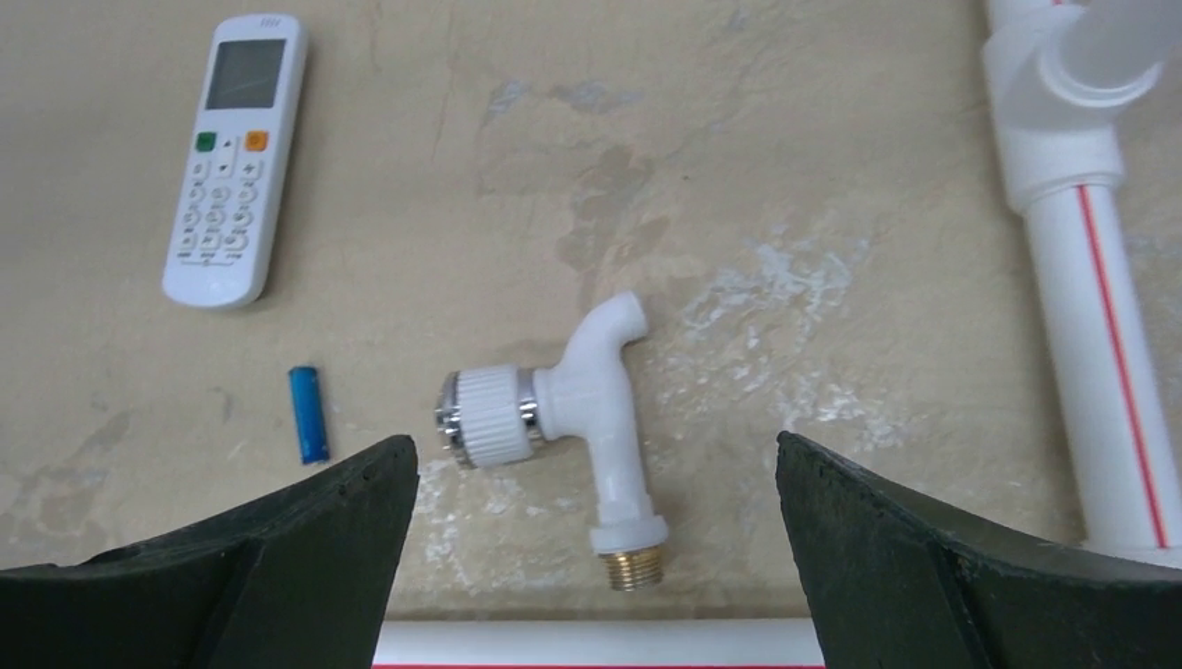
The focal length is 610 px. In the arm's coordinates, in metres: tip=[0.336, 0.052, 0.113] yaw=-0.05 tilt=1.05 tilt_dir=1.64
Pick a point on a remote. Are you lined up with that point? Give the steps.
Remote: pixel (232, 187)
Where the gripper would land if lowered vertically: (639, 460)
Error right in the image ≈ -0.182 m
Error up in the image ≈ 0.121 m
Image right, in the arm's axes = (cos(yaw), sin(yaw)) = (cos(-0.05), sin(-0.05)) = (0.999, -0.050)
Image up, in the arm's axes = (-sin(yaw), cos(yaw)) = (0.050, 0.999)
Move = error right × image right + error up × image up = -0.182 × (0.999, -0.050) + 0.121 × (0.050, 0.999) = (-0.176, 0.130) m
Target = tip + move = (0.336, 0.052) + (-0.176, 0.130) = (0.160, 0.182) m
Length of the move = √((-0.176)² + 0.130²) = 0.219 m
Lined up (within 0.02 m)? 0.219 ≥ 0.02, so no
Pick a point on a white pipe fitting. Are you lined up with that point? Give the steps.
White pipe fitting: pixel (510, 407)
Where the gripper would land if lowered vertically: (639, 460)
Error right in the image ≈ -0.044 m
Error up in the image ≈ 0.018 m
Image right, in the arm's axes = (cos(yaw), sin(yaw)) = (cos(-0.05), sin(-0.05)) = (0.999, -0.050)
Image up, in the arm's axes = (-sin(yaw), cos(yaw)) = (0.050, 0.999)
Move = error right × image right + error up × image up = -0.044 × (0.999, -0.050) + 0.018 × (0.050, 0.999) = (-0.043, 0.020) m
Target = tip + move = (0.336, 0.052) + (-0.043, 0.020) = (0.293, 0.072) m
Length of the move = √((-0.043)² + 0.020²) = 0.047 m
Lined up (within 0.02 m)? 0.047 ≥ 0.02, so no
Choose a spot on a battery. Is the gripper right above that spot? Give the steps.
Battery: pixel (301, 377)
Where the gripper would land if lowered vertically: (639, 460)
Error right in the image ≈ -0.149 m
Error up in the image ≈ 0.036 m
Image right, in the arm's axes = (cos(yaw), sin(yaw)) = (cos(-0.05), sin(-0.05)) = (0.999, -0.050)
Image up, in the arm's axes = (-sin(yaw), cos(yaw)) = (0.050, 0.999)
Move = error right × image right + error up × image up = -0.149 × (0.999, -0.050) + 0.036 × (0.050, 0.999) = (-0.147, 0.043) m
Target = tip + move = (0.336, 0.052) + (-0.147, 0.043) = (0.189, 0.095) m
Length of the move = √((-0.147)² + 0.043²) = 0.153 m
Lined up (within 0.02 m)? 0.153 ≥ 0.02, so no
